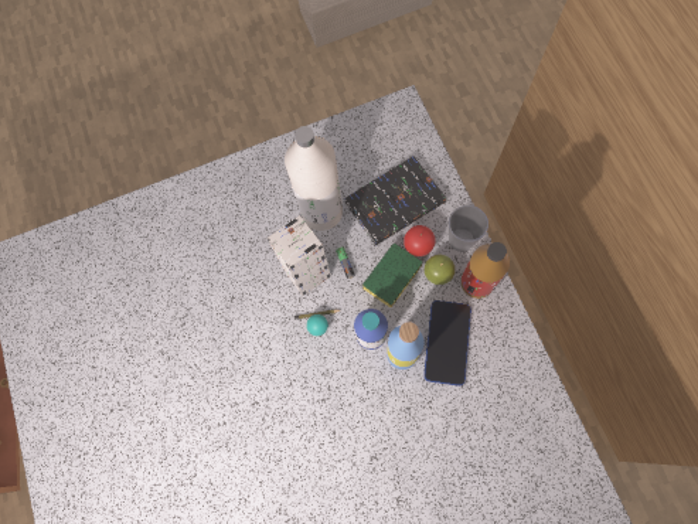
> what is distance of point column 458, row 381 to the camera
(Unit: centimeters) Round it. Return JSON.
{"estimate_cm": 107}
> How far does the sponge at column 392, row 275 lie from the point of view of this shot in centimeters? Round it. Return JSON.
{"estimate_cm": 112}
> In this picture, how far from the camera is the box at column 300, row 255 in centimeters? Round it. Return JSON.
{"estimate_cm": 96}
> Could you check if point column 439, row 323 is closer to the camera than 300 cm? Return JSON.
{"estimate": true}
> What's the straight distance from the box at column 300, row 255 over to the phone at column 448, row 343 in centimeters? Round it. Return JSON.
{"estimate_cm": 34}
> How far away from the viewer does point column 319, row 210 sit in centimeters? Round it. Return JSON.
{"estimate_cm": 108}
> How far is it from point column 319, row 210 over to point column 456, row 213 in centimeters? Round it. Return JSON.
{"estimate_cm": 26}
